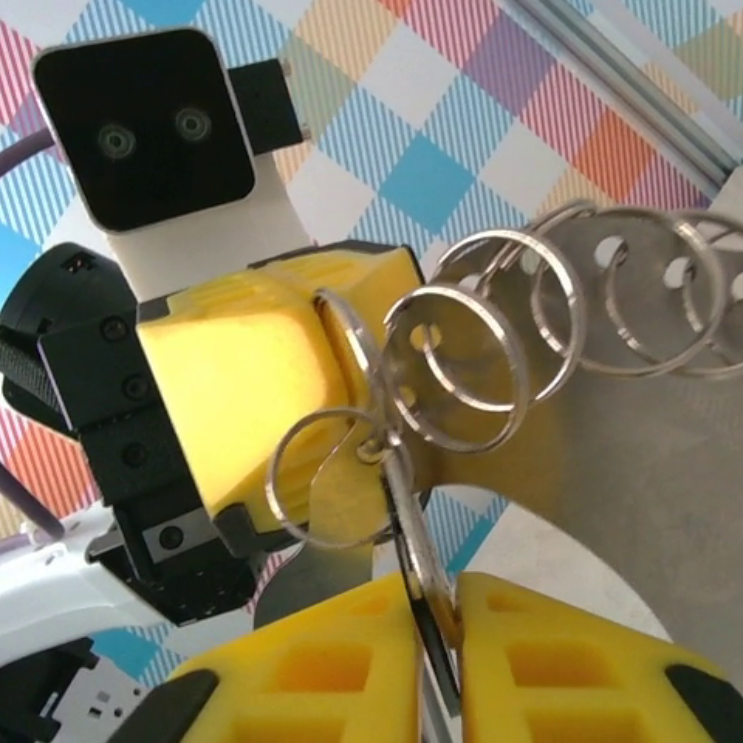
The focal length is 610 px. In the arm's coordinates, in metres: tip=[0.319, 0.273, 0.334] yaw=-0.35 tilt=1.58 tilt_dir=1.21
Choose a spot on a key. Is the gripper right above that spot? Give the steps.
Key: at (424, 596)
Spot straight below the gripper: (438, 602)
Offset right in the image ≈ 0.008 m (as if seen from straight overhead; perspective puts the point's pixel left of the landing spot)
Offset up in the image ≈ -0.011 m
Image right, in the arm's axes = (cos(yaw), sin(yaw)) = (cos(-0.35), sin(-0.35)) = (0.939, -0.343)
Image up, in the arm's axes = (-sin(yaw), cos(yaw)) = (0.343, 0.939)
Move = offset right × image right + offset up × image up = 0.008 × (0.939, -0.343) + (-0.011) × (0.343, 0.939) = (0.004, -0.013) m
Goal = tip + move = (0.319, 0.273) + (0.004, -0.013) = (0.323, 0.260) m
Distance to move = √(0.004² + (-0.013)²) = 0.014 m
Lined up (within 0.02 m)? 0.014 < 0.02, so yes
